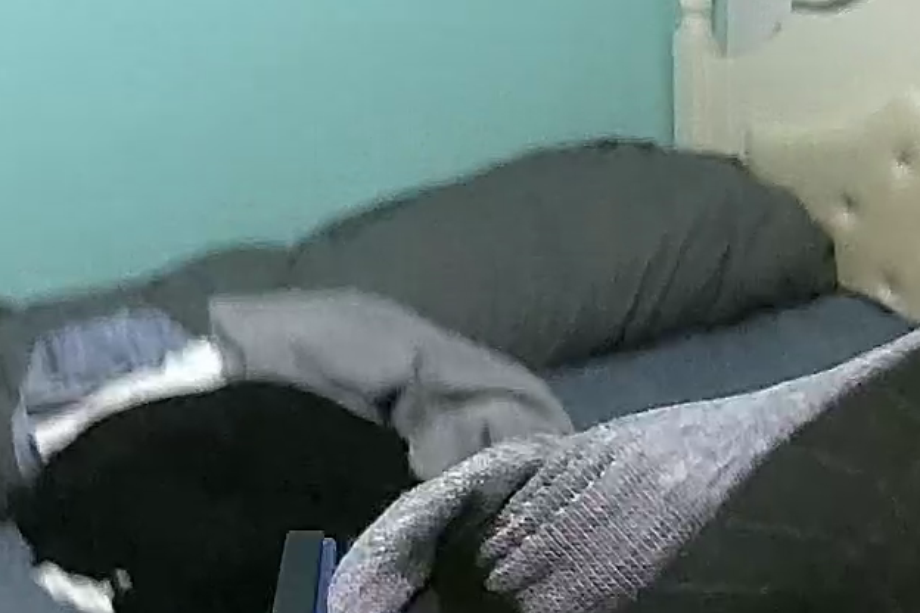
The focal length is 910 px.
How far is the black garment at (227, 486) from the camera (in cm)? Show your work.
Actual size ≈ 30.0 cm
Edges: (96, 578), (343, 407)
Size in the image = √((343 - 96)² + (578 - 407)²) = 300 px
Distance = focal length · actual size / size in the image = 910 · 30.0 / 300 = 91.0 cm
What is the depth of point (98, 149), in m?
1.261
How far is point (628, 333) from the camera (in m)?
1.213
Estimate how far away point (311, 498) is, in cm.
85.6
